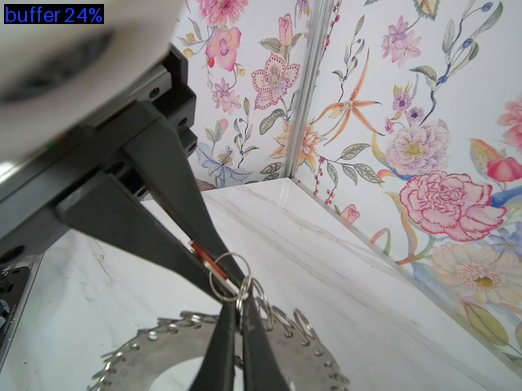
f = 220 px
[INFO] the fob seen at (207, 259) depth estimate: 9 cm
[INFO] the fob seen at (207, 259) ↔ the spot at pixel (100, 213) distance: 4 cm
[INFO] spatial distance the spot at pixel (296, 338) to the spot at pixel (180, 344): 6 cm
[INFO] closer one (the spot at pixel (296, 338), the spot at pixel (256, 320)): the spot at pixel (256, 320)
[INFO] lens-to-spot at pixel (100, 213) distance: 7 cm
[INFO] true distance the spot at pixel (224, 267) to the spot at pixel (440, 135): 55 cm
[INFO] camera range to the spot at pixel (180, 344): 11 cm
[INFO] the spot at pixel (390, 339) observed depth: 41 cm
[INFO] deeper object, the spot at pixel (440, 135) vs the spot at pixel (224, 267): the spot at pixel (440, 135)
